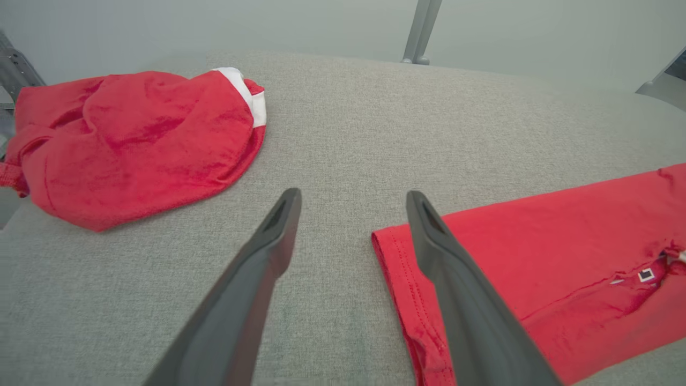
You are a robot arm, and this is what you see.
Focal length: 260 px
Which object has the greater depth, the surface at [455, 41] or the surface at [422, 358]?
The surface at [455, 41]
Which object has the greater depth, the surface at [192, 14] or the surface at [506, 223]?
The surface at [192, 14]
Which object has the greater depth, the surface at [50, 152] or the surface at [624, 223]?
The surface at [624, 223]
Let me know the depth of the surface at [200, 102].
Around 22.3 cm
